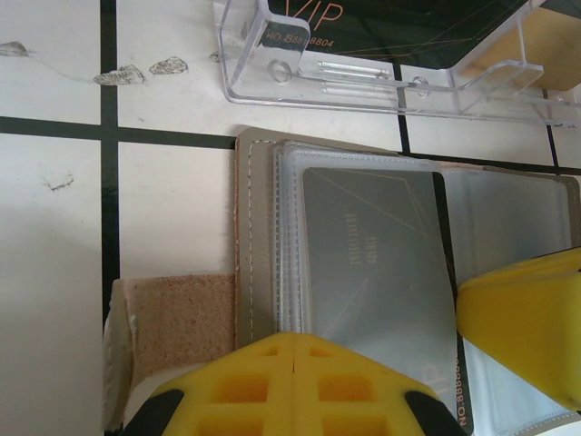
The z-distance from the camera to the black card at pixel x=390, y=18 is 11.2 centimeters.
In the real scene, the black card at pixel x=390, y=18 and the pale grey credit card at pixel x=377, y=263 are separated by 7.7 centimeters, point to point.
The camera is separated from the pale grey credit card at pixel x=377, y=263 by 10.7 centimeters.
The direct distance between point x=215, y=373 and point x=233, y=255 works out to 3.4 centimeters.
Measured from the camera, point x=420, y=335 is 10.9 centimeters away.
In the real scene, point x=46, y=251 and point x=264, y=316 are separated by 5.3 centimeters, point to point.
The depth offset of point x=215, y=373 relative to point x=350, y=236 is -3.4 centimeters.
